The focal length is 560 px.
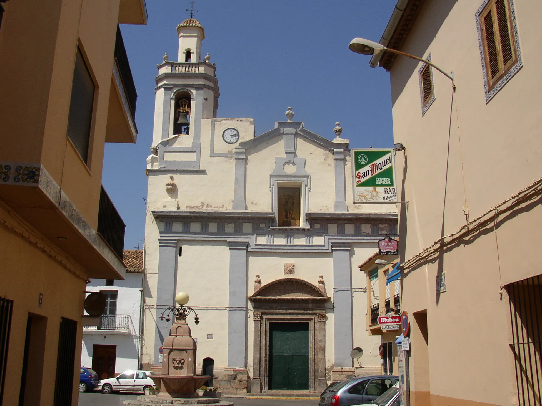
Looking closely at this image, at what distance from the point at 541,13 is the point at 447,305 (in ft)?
14.6

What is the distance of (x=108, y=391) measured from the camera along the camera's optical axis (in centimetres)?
2488

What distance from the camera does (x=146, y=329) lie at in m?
26.0

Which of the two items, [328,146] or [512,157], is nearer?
[512,157]

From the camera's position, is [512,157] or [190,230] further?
[190,230]

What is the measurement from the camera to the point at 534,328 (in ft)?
20.8

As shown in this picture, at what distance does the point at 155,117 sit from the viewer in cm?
2963

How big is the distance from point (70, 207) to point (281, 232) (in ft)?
67.6

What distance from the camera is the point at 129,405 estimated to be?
12793 millimetres

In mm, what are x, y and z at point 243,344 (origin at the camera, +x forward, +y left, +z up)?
(25766, 1254, -6439)

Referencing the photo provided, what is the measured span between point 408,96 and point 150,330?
19.0 metres

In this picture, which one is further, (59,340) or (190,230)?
(190,230)

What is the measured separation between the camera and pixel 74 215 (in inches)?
293

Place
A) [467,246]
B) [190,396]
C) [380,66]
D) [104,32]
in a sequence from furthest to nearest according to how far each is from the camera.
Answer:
[190,396]
[380,66]
[104,32]
[467,246]

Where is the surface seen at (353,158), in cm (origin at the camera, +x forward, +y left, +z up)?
(1047, -153, 83)

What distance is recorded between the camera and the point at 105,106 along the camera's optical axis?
9.71m

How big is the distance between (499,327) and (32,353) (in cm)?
635

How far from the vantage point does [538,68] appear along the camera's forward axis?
5.93 meters

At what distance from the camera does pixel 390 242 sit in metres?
15.0

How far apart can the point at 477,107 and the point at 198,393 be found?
38.5ft

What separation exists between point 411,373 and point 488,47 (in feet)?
19.4

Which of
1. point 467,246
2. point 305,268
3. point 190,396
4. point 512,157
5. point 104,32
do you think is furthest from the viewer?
point 305,268

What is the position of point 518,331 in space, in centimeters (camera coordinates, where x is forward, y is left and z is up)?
(641, -281, -146)
